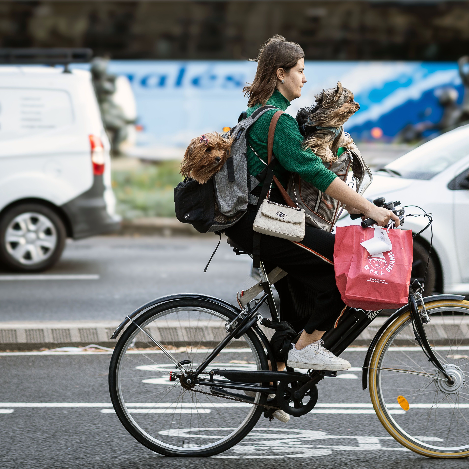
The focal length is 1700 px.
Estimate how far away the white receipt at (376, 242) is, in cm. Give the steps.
Edges: (386, 230), (367, 251)
Real size ≈ 11.8 cm
Apparent size = √((386 − 367)² + (251 − 230)²) = 28 px
Distance = focal length × real size / apparent size = 1700 × 11.8 / 28 = 716.4 cm
